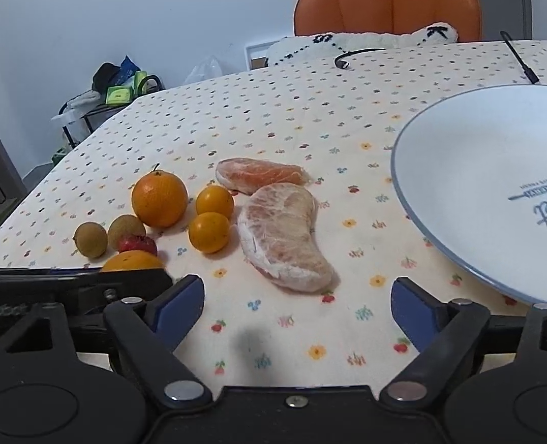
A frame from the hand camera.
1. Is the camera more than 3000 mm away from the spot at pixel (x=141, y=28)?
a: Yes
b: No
b
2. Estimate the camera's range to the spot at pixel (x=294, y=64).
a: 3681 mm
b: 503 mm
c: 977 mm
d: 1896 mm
b
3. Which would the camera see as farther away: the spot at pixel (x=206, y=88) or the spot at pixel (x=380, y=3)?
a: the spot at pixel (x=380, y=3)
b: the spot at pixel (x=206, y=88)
a
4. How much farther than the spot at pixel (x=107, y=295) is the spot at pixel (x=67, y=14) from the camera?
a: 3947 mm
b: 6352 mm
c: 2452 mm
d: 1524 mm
d
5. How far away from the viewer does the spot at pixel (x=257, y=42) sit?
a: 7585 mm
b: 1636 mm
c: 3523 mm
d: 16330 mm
b
